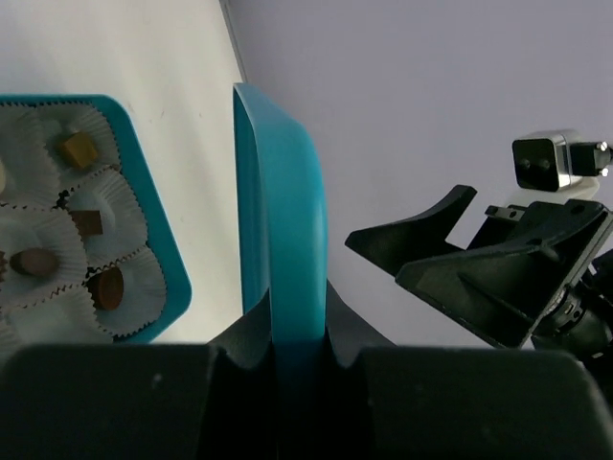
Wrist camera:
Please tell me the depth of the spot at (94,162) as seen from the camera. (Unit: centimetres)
30.3
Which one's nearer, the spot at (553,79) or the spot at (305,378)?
spot at (305,378)
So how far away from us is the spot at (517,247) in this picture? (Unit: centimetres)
21.5
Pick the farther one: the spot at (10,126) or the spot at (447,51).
spot at (447,51)
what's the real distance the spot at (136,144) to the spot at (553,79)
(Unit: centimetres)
56.8
